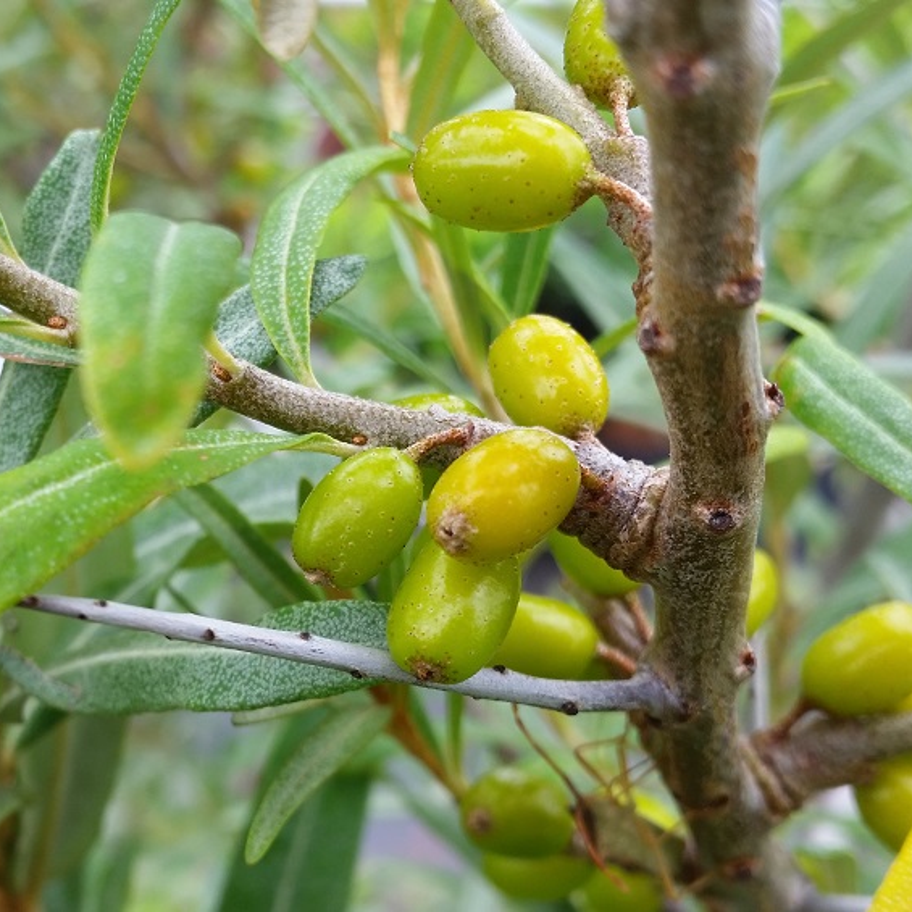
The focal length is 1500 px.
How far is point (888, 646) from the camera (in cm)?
9.4
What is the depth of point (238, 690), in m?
0.086
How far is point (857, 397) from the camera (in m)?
0.089
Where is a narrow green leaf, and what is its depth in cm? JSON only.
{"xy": [4, 546], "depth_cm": 6.6}
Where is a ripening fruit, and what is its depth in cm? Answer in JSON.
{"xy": [502, 171], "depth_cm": 7.5}
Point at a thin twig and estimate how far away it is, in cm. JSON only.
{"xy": [360, 656], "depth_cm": 8.0}
